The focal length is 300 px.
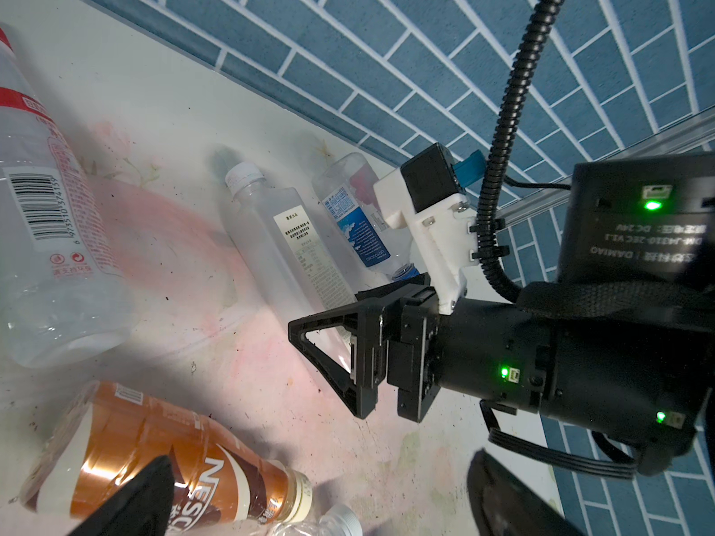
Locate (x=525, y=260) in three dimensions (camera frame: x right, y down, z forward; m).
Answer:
(0.363, -0.010, 0.723)

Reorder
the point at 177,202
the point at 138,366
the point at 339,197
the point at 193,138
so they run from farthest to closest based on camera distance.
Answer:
the point at 339,197 > the point at 193,138 > the point at 177,202 > the point at 138,366

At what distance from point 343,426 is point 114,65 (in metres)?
0.362

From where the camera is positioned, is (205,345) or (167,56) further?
(167,56)

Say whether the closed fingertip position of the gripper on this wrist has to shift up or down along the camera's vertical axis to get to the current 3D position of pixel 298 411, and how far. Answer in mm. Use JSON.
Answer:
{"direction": "down", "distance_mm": 63}

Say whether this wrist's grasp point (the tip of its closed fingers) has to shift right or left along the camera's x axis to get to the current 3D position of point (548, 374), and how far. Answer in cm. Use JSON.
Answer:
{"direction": "right", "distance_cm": 9.7}

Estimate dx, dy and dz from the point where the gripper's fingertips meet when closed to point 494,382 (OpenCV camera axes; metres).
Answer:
(0.078, -0.005, 0.064)

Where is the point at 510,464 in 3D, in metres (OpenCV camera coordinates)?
(0.227, 0.279, 0.467)

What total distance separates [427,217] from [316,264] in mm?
93

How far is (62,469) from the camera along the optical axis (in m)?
0.106

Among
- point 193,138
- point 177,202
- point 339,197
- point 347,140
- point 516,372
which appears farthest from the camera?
point 347,140

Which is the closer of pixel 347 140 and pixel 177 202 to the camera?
pixel 177 202

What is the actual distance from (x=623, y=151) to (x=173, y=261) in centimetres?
74.0

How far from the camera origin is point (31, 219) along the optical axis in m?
0.135

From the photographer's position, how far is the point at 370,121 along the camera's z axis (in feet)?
1.469

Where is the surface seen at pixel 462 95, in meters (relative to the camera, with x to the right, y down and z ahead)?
(0.133, -0.209, 0.436)

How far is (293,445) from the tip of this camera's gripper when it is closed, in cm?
18.2

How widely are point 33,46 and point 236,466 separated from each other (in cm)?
31.5

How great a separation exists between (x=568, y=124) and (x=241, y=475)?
2.029 ft

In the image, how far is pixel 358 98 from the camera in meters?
0.411

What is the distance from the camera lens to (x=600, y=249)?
4.99 inches

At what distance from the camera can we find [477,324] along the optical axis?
16.6 cm

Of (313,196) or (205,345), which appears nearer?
(205,345)

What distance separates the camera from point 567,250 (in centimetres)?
13.5

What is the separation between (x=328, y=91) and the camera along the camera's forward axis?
0.394 meters

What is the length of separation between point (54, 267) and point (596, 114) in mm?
662

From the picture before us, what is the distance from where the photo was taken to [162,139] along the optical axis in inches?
9.85
